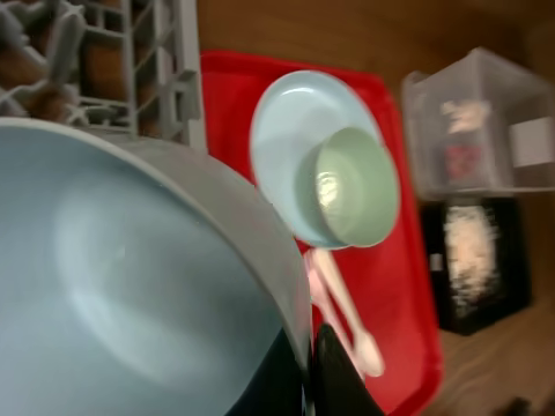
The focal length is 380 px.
closer to camera: the surface at column 511, row 238 or the bowl located at column 115, row 266? Answer in a sentence.
Answer:
The nearer one is the bowl located at column 115, row 266.
Please compute the straight-line distance between the bowl located at column 115, row 266 and the surface at column 242, row 34. Tell me briefly.
Answer:
Looks like 11.7 in.
Distance from camera: which is greater, the surface at column 42, row 113 or the surface at column 1, row 232? Answer in a sentence.
Answer:
My answer is the surface at column 42, row 113.
Please report the distance between the lens and the surface at column 145, row 274. Answer in a sentence.
Answer:
I'd say 5.5 in.
Can you see whether the surface at column 100, row 262 or the surface at column 242, row 34 is farther from the camera? Answer in a sentence.
Answer:
My answer is the surface at column 242, row 34.
distance from camera to the surface at column 552, row 267? Tell me briefly.
Answer:
About 30.6 in from the camera.
